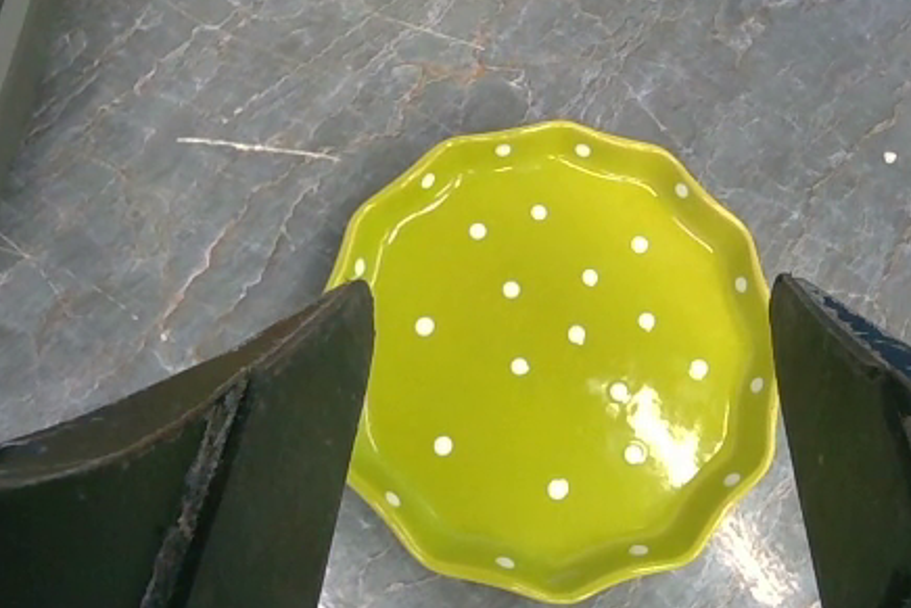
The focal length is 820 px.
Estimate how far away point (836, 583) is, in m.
0.111
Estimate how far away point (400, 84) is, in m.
0.386
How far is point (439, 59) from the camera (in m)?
0.395
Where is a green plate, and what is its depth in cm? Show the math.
Pixel: (571, 408)
Endpoints: (531, 125), (581, 599)
Size in pixels = sqrt((581 - 531)^2 + (599 - 125)^2) = 477 px
True size: about 19.3 cm
Distance = focal length * true size / size in pixels = 820 * 19.3 / 477 = 33.2 cm
